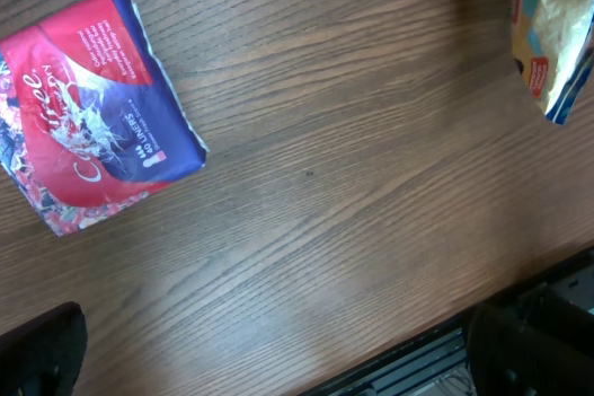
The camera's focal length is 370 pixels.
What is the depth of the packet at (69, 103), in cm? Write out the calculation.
Real size ≈ 12.6 cm
Opposite edges: (31, 27), (122, 209)
Size in the image = sqrt((122 - 31)^2 + (209 - 27)^2) = 203 px
Distance from the camera = focal length * real size / size in the image = 370 * 12.6 / 203 = 23.0 cm
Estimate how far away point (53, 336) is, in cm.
8.3
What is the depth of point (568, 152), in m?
0.429
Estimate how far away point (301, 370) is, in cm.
41.2
